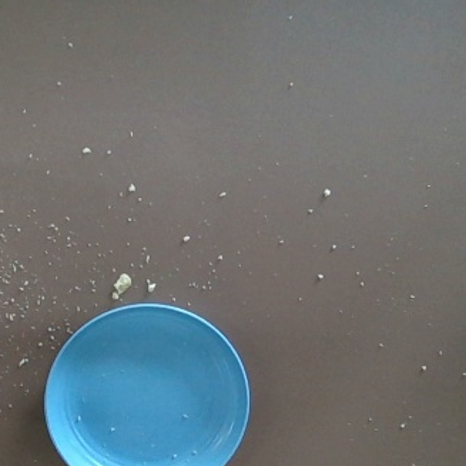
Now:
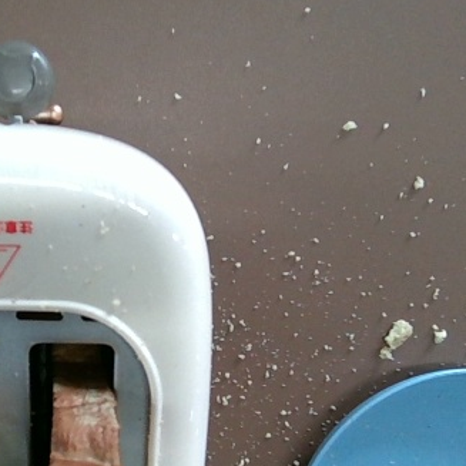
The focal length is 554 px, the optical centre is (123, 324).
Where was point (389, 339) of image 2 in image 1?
[117, 286]
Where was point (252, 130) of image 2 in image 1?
[27, 149]
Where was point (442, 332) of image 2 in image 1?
[153, 285]
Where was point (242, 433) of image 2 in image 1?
[23, 341]
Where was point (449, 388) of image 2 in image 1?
[152, 320]
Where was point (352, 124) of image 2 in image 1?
[88, 150]
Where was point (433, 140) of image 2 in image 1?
[140, 163]
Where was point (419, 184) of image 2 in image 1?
[132, 189]
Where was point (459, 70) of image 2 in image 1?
[153, 123]
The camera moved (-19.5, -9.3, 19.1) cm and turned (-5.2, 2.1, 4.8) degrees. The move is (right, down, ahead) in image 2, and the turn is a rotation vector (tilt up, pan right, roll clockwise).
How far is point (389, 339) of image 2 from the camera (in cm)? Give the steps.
In image 1: (117, 286)
Lens distortion: small
Corrected for the turn = (117, 286) rotated by (5.2, -2.1, -4.8) degrees = (91, 237)
Disparity in x = 91 - 389 = -298 px
Pixels from centre = 91 - 123 = -32 px
Depth = (focal length · move right - pixels from centre · move ahead) / disparity = (554 · (-19.5) - (-32) · 19.1) / (-298) = (-10803 - (-611.2)) / (-298) = -10191.8 / (-298) = 34.2 cm
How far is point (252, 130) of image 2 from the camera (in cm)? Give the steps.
In image 1: (27, 149)
Lens distortion: small
Corrected for the turn = (27, 149) rotated by (5.2, -2.1, -4.8) degrees = (-15, 100)
Disparity in x = -15 - 252 = -267 px
Pixels from centre = -15 - 123 = -138 px
Depth = (focal length · move right - pixels from centre · move ahead) / disparity = (554 · (-19.5) - (-138) · 19.1) / (-267) = (-10803 - (-2635.8)) / (-267) = -8167.2 / (-267) = 30.6 cm
